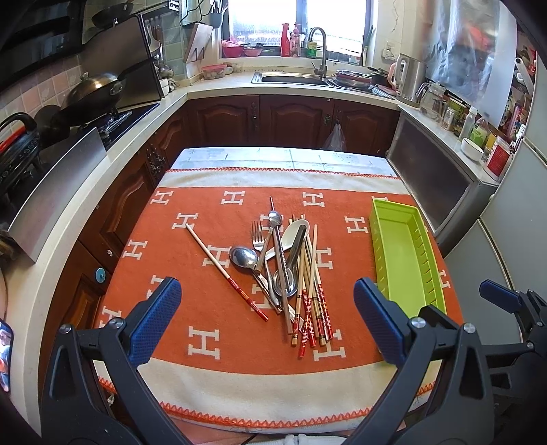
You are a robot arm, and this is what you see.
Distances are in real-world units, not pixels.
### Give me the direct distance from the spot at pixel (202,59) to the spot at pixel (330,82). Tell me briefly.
Close to 1031 mm.

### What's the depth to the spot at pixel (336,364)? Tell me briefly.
258 mm, roughly.

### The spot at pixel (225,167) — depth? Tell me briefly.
About 593 mm.

